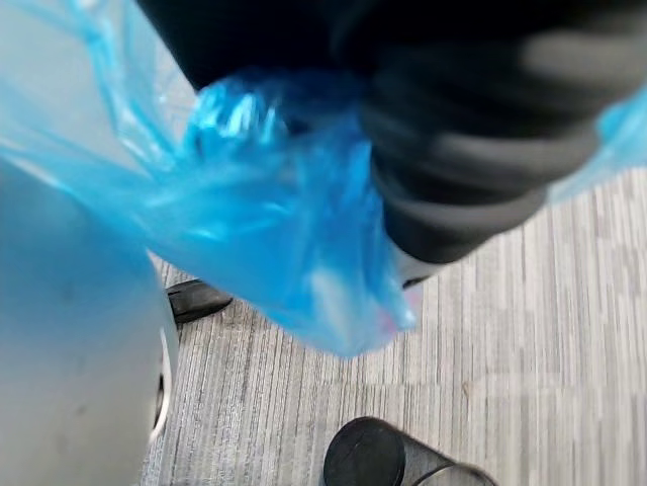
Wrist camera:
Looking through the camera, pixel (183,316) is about 54 cm away.
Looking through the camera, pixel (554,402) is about 89 cm away.
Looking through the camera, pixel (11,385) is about 9 cm away.
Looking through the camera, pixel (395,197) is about 6 cm away.
